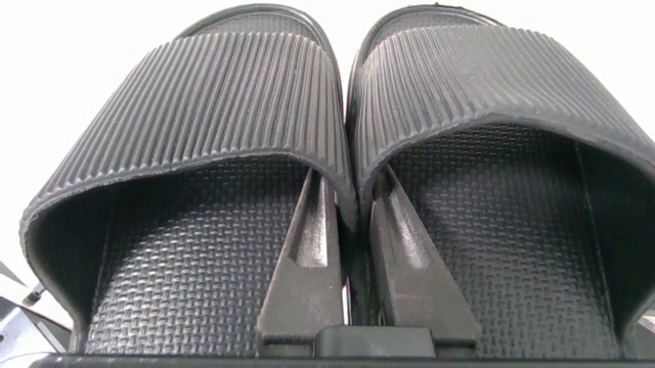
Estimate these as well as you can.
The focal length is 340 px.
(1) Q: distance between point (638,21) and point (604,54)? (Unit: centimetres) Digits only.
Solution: 5.7
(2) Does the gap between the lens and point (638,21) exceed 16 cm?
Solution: Yes
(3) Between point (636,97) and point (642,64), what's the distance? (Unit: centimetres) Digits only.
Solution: 4.2
